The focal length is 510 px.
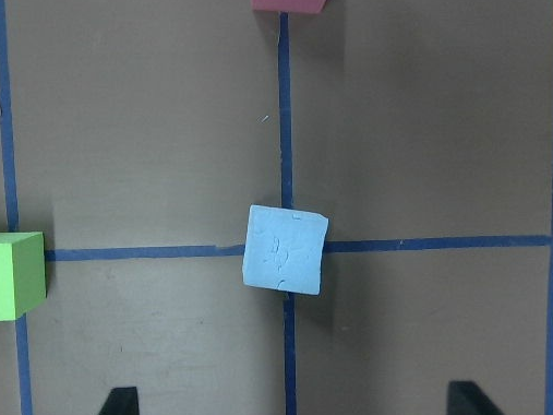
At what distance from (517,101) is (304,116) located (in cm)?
18.6

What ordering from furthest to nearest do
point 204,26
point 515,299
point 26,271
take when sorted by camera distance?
point 515,299 > point 204,26 > point 26,271

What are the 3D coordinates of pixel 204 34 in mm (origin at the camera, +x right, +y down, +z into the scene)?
(-62, -148, 433)

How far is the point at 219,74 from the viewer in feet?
1.432

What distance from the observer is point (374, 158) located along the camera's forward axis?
0.450 m

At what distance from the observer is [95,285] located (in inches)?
17.42

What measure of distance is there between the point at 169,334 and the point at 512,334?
12.21 inches

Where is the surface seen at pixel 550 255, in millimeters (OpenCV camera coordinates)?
(245, 43, 466)

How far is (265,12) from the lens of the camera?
1.427 ft

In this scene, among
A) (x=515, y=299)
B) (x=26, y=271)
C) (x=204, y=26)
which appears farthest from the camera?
(x=515, y=299)

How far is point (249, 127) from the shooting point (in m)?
0.442

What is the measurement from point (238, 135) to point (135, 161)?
9.2 cm

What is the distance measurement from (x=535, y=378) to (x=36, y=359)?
454mm

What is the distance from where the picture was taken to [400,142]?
1.478 feet

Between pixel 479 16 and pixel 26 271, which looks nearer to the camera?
pixel 26 271

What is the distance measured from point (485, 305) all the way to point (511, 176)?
11.7 centimetres

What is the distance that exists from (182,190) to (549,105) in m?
0.330

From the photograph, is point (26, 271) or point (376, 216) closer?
point (26, 271)

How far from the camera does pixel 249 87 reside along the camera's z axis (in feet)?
1.440

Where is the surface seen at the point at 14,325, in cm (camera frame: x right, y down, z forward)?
(-23.4, 10.6, 44.0)

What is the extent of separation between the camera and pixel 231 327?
0.453m

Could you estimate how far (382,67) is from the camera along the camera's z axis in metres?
0.445
